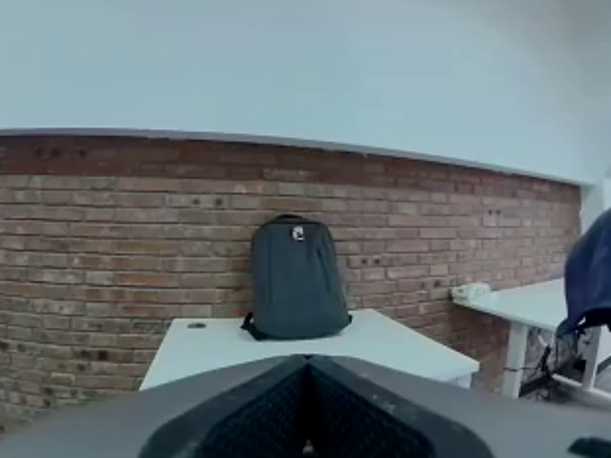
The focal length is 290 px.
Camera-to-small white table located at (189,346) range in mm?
774 millimetres.

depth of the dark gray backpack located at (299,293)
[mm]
868 millimetres.

